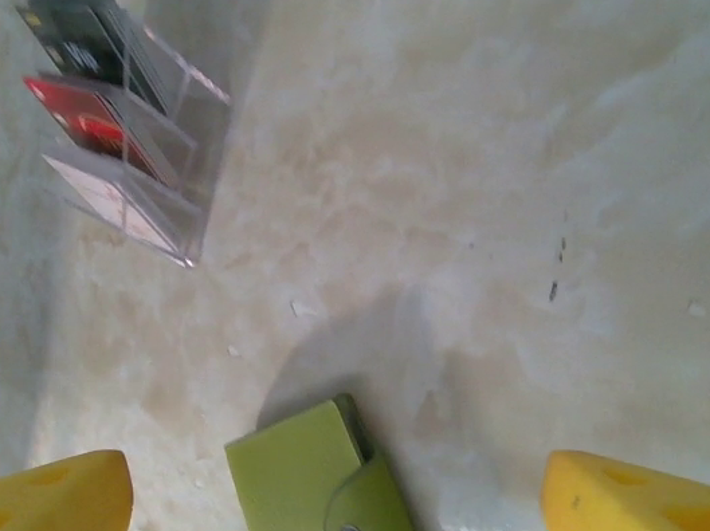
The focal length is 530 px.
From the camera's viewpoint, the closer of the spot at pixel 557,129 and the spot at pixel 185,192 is the spot at pixel 557,129.
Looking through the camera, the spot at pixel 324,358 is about two hundred thirty-six millimetres away.
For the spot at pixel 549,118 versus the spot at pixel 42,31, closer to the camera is the spot at pixel 549,118.
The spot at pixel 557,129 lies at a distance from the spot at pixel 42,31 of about two hundred sixty-two millimetres.
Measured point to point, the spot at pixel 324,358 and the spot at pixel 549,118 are one hundred thirty-three millimetres apart.
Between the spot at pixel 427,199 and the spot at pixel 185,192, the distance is one hundred thirty-seven millimetres.
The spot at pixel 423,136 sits two hundred ten millimetres from the camera.
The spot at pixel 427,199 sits two hundred eight millimetres from the camera.
